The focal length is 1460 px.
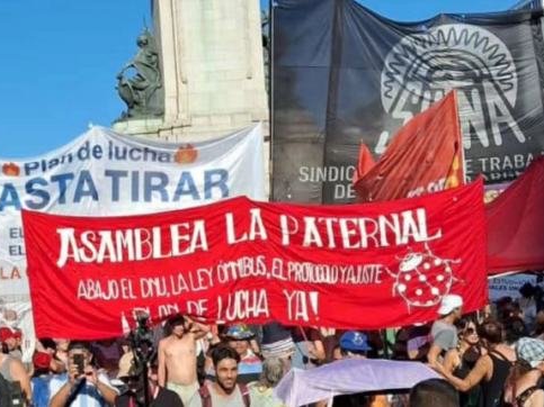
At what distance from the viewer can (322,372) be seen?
7383mm

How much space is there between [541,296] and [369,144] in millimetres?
3377

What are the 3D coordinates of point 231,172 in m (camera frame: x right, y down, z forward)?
(-0.41, -0.31, 14.71)

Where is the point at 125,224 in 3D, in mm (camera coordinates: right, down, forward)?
(-1029, 146, 10238)

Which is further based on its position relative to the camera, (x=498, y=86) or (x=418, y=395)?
(x=498, y=86)

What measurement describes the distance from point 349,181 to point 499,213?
2.48 metres

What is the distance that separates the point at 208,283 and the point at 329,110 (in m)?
5.14

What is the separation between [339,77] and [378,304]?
5076mm

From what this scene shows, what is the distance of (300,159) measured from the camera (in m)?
14.8

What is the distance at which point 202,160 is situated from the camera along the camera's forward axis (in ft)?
48.5

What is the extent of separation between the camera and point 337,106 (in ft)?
49.3

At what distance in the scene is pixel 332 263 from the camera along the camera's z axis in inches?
409

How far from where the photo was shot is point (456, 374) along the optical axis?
30.5ft

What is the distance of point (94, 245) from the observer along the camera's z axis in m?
10.2

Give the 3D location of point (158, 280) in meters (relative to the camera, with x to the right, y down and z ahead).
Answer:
(-0.79, 0.54, 10.13)

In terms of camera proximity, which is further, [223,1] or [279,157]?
[223,1]

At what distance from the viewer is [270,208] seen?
34.4ft

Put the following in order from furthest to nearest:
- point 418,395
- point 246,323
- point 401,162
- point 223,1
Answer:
point 223,1 > point 401,162 > point 246,323 > point 418,395

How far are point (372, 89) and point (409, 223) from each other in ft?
15.4

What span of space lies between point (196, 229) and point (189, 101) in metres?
14.9

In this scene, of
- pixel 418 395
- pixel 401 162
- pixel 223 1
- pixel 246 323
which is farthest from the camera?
pixel 223 1

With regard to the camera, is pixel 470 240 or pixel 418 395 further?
pixel 470 240

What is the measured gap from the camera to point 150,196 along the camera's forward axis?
14.4 meters
